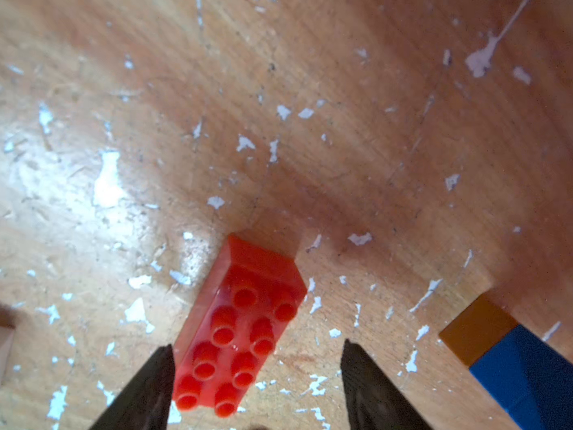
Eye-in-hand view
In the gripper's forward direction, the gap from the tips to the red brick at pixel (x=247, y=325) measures 8 millimetres.
